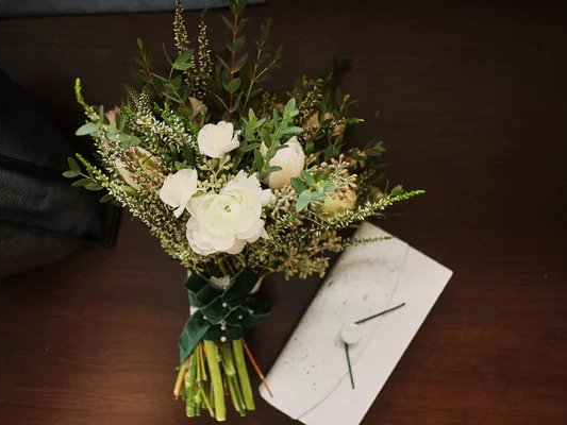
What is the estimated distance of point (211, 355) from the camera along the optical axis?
0.89 m

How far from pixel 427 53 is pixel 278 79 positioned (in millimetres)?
265

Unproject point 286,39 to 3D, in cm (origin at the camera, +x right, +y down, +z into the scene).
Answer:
(1, -31, 103)

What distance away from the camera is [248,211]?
586mm

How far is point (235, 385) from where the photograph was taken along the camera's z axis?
0.91m

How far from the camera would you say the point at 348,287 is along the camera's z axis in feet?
3.17

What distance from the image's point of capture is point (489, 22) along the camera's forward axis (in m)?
1.02

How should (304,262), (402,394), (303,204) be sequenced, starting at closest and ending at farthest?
(303,204)
(304,262)
(402,394)

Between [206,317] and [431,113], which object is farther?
[431,113]

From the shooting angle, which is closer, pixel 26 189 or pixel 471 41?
pixel 26 189

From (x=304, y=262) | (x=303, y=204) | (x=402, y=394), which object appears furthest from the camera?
(x=402, y=394)

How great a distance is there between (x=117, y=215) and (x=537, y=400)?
2.54 feet

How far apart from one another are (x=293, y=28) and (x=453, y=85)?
0.30 metres

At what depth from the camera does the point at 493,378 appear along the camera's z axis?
960mm

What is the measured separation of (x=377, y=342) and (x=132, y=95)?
1.80 feet

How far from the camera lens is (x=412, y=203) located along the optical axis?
3.26 ft

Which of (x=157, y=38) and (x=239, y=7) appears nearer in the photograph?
(x=239, y=7)

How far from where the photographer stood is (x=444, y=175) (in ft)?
3.27

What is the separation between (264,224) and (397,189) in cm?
16

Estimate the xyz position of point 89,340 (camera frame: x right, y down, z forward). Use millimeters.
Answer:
(-333, 220, 1000)

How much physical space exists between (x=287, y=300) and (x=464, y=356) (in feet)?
1.01

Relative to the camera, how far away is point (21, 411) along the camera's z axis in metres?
0.99

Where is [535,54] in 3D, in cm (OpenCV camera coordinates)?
(44, -28, 101)
